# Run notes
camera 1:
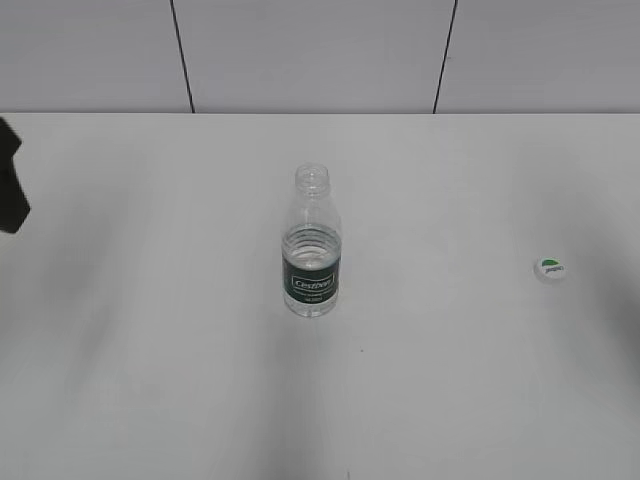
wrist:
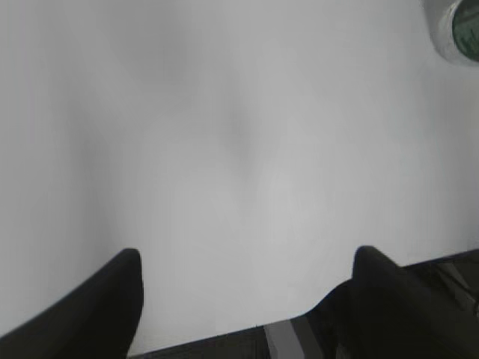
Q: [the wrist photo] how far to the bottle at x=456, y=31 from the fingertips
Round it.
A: about 29 cm
